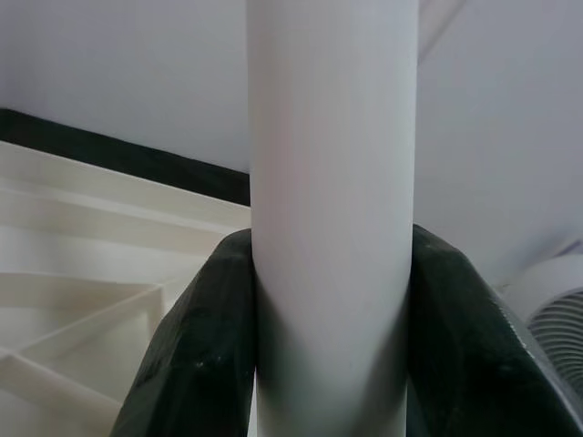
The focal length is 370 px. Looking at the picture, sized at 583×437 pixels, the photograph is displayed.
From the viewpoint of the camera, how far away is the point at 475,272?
0.07m

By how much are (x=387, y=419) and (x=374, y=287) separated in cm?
2.7

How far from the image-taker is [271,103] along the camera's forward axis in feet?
0.22

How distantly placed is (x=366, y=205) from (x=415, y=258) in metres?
0.02

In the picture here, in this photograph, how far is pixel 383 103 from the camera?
6.6cm

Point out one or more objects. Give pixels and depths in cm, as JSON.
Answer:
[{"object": "leg", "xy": [332, 218], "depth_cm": 6.6}]

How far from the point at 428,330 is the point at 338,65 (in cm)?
4.9

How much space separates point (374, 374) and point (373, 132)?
45 millimetres

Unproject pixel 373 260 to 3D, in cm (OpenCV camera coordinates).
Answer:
(1.4, 0.8, 6.7)

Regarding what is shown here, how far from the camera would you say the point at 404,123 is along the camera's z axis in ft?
0.23

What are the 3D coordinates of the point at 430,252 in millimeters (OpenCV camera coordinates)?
(26, 7, 72)

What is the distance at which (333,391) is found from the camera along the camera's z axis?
0.224 ft

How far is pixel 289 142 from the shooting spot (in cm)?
6.6

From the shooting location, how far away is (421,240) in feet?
0.25

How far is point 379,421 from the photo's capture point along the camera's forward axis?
0.07 meters
